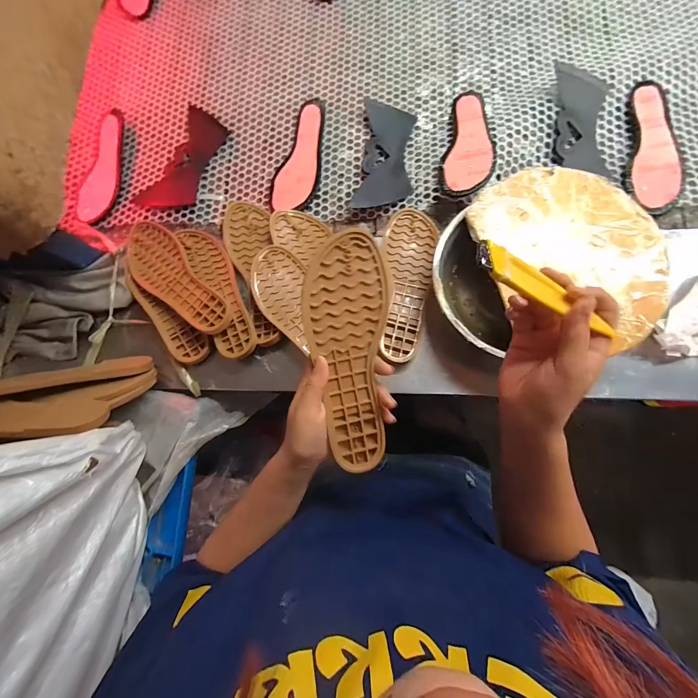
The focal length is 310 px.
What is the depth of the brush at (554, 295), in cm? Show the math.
Edge pixels: (477, 250), (614, 338)
Actual size parallel to the image plane ≈ 13.3 cm
Size in the image = √((614 - 477)² + (338 - 250)²) = 163 px
Distance from the camera = focal length × actual size / size in the image = 310 × 13.3 / 163 = 25.3 cm
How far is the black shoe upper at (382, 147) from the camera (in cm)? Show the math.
Edge pixels: (375, 99), (359, 209)
Actual size parallel to the image plane ≈ 18.5 cm
Size in the image = √((375 - 359)² + (209 - 99)²) = 111 px
Distance from the camera = focal length × actual size / size in the image = 310 × 18.5 / 111 = 51.7 cm
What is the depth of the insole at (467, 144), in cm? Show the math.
Edge pixels: (478, 93), (458, 197)
Actual size parallel to the image plane ≈ 16.7 cm
Size in the image = √((478 - 458)² + (197 - 93)²) = 106 px
Distance from the camera = focal length × actual size / size in the image = 310 × 16.7 / 106 = 48.8 cm
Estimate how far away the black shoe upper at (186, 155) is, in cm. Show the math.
Edge pixels: (206, 111), (147, 209)
Actual size parallel to the image plane ≈ 20.4 cm
Size in the image = √((206 - 147)² + (209 - 111)²) = 114 px
Distance from the camera = focal length × actual size / size in the image = 310 × 20.4 / 114 = 55.5 cm
